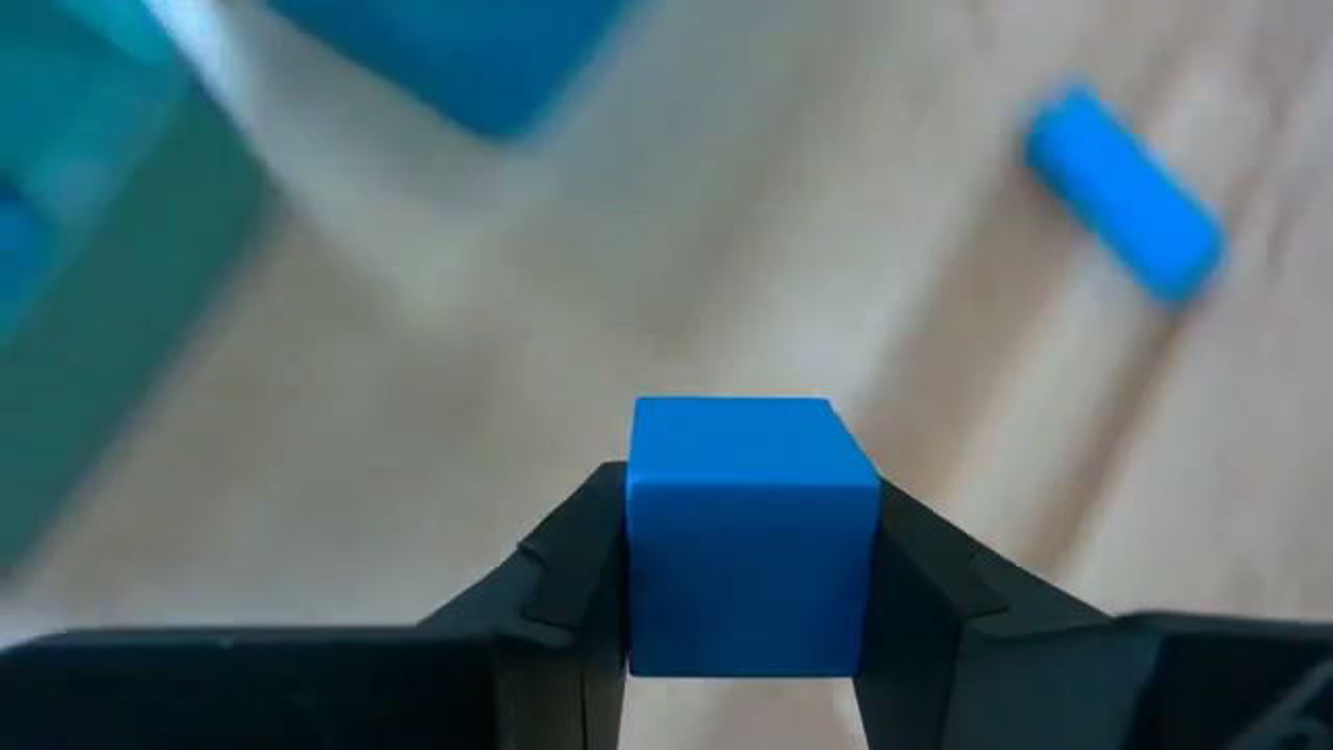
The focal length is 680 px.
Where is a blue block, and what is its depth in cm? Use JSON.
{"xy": [752, 480], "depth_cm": 8.1}
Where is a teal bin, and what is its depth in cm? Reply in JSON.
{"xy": [132, 178], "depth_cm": 16.2}
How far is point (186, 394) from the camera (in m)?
0.216
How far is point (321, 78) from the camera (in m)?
0.239
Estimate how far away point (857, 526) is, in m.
0.082
